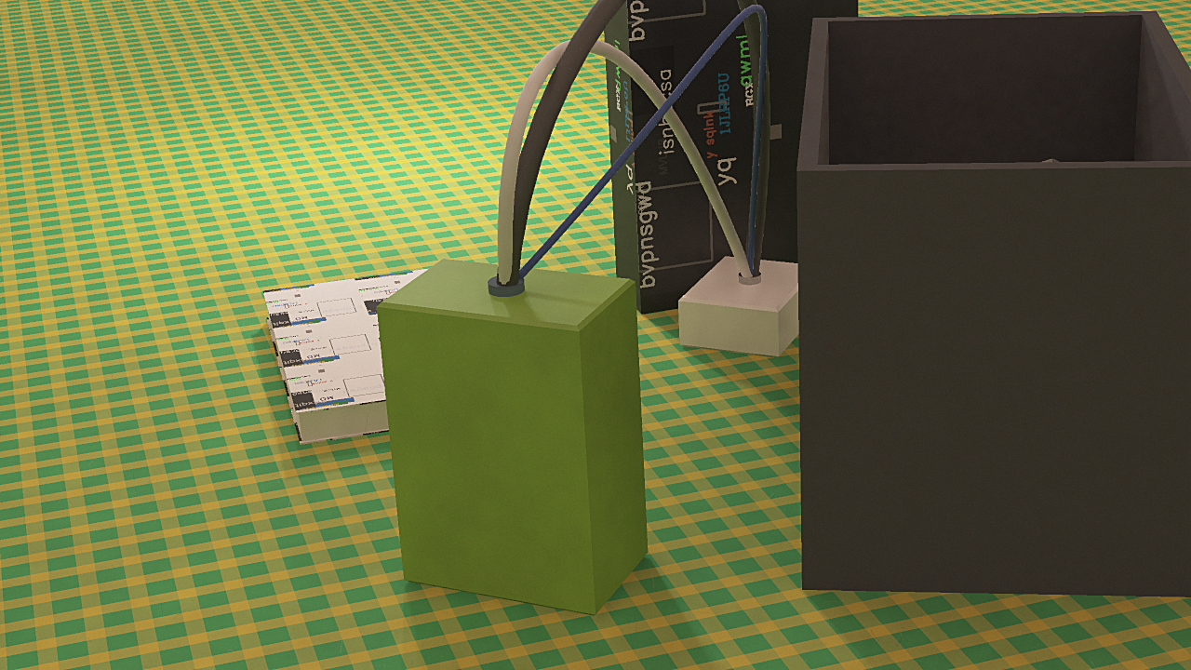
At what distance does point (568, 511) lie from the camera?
0.950m

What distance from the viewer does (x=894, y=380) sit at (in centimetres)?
93.3

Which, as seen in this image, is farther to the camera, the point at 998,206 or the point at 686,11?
the point at 686,11

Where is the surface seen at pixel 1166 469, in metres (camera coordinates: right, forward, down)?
(0.272, 0.933, 0.064)

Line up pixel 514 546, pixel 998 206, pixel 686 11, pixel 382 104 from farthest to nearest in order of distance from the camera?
1. pixel 382 104
2. pixel 686 11
3. pixel 514 546
4. pixel 998 206

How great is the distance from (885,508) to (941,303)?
11.1 centimetres

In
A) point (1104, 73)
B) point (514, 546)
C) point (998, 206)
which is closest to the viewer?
point (998, 206)

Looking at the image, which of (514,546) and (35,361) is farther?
(35,361)

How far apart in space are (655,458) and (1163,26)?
1.245ft

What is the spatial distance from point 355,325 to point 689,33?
290mm

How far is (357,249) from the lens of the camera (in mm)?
1491

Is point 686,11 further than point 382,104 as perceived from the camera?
No

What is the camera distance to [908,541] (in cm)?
96.5

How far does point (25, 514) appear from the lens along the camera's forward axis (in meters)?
1.106

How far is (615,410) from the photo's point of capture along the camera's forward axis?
96.1cm

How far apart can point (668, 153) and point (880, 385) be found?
15.88 inches

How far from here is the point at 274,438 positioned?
1.182 metres

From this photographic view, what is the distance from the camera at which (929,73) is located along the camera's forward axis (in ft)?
3.834

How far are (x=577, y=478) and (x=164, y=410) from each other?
390mm

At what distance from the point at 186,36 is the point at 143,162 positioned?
48.1 centimetres

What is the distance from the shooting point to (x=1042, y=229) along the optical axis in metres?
0.895

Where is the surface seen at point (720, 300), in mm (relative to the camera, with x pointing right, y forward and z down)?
(81, 1262, -22)

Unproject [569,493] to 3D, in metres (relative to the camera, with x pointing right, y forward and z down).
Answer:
(-0.012, 0.946, 0.077)
